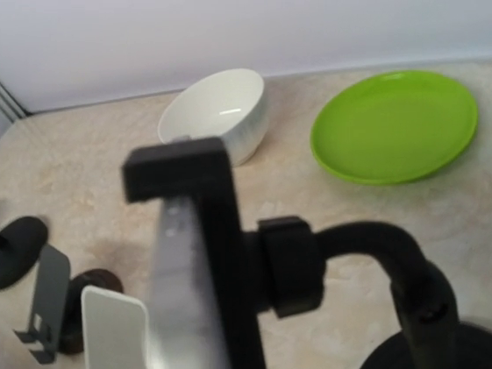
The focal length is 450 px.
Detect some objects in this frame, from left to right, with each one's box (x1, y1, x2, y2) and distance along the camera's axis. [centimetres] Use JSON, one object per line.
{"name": "black phone holder stand", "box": [15, 245, 124, 365], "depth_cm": 38.1}
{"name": "black round object", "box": [59, 269, 124, 355], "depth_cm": 39.4}
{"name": "white bowl", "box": [158, 69, 268, 166], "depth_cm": 48.0}
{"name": "green plate", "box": [310, 71, 478, 184], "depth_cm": 38.1}

